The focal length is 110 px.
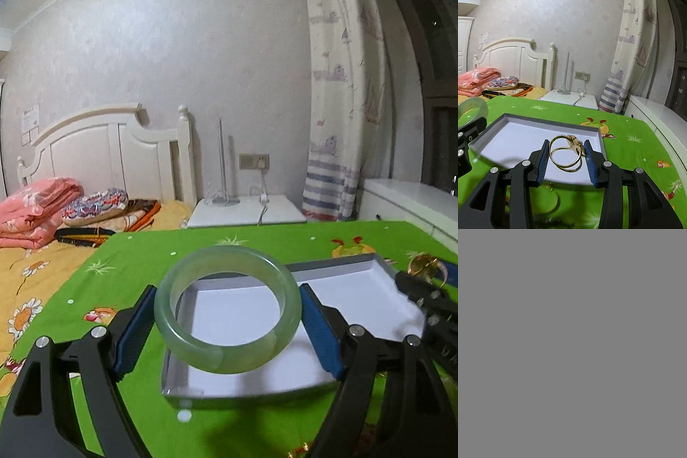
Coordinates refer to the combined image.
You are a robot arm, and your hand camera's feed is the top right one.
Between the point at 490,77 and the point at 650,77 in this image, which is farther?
the point at 490,77

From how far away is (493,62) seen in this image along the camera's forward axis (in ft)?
3.769

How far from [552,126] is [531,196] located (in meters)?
0.192

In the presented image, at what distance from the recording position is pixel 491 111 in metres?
0.341

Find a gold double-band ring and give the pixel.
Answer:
[565,167]

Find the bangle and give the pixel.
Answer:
[483, 107]

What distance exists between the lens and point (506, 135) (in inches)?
9.62

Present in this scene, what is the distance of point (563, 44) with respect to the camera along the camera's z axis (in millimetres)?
1042

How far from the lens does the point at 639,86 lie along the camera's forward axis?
2.193 ft

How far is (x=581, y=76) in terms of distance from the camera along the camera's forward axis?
46.53 inches

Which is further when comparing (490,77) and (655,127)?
(490,77)

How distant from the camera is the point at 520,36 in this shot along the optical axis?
1.015 meters

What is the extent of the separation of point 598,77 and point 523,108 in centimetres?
99.0

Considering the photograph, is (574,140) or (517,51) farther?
(517,51)

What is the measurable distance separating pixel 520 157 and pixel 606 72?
119.4cm

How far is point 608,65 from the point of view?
42.84 inches

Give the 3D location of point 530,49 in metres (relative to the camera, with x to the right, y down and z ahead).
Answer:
(-0.486, -0.787, 1.055)

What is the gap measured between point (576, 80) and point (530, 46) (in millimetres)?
716

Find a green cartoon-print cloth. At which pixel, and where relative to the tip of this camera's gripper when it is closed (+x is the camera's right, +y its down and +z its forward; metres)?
[627, 149], offset (0.161, 0.059, 0.137)

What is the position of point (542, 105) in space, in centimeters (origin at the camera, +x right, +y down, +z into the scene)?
(-12.8, -3.7, 44.9)

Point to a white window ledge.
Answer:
[662, 119]
